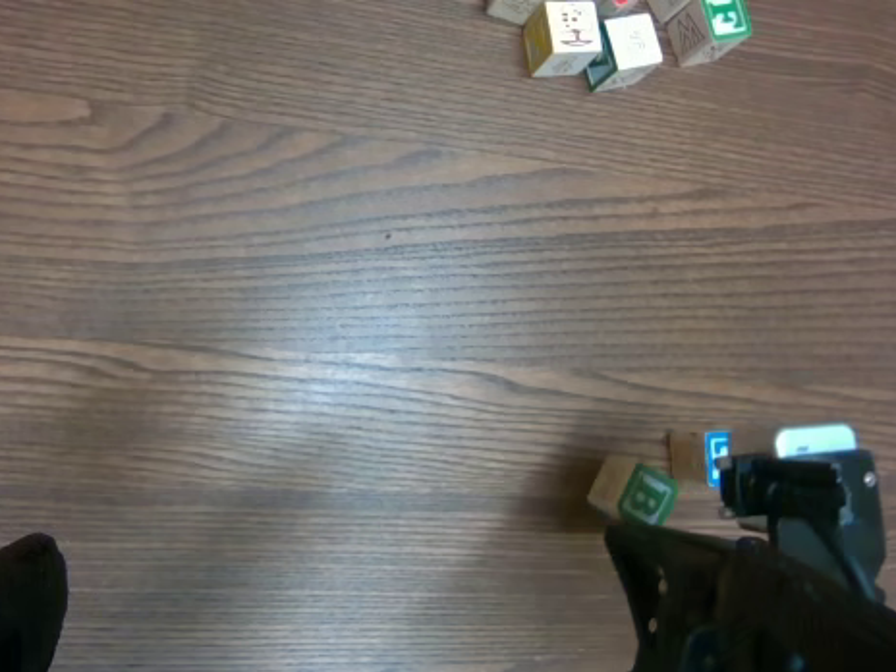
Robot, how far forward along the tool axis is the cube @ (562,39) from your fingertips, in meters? About 0.311 meters.
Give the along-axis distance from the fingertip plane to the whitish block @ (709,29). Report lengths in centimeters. About 33.8 centimeters.
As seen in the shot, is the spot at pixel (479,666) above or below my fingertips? Below.
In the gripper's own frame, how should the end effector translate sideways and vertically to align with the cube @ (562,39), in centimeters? Right 9.9 centimeters, up 7.4 centimeters.
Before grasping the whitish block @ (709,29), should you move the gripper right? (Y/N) Y.
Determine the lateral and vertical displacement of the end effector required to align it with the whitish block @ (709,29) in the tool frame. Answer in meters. Right 0.191 meters, up 0.080 meters.
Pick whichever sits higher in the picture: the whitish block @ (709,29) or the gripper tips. The whitish block @ (709,29).
